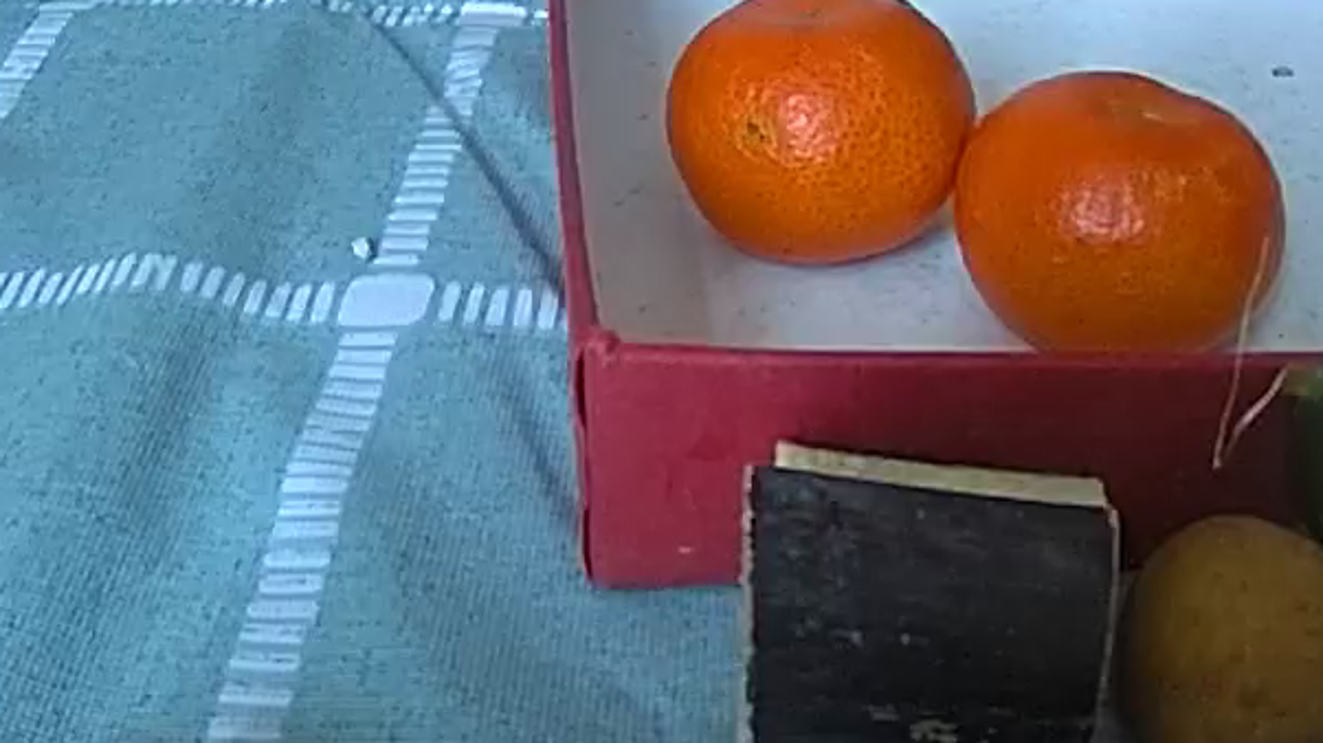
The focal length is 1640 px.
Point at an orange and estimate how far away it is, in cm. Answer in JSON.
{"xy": [820, 104], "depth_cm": 21.9}
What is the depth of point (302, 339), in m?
0.222
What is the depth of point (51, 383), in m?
0.211
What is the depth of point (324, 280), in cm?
23.4
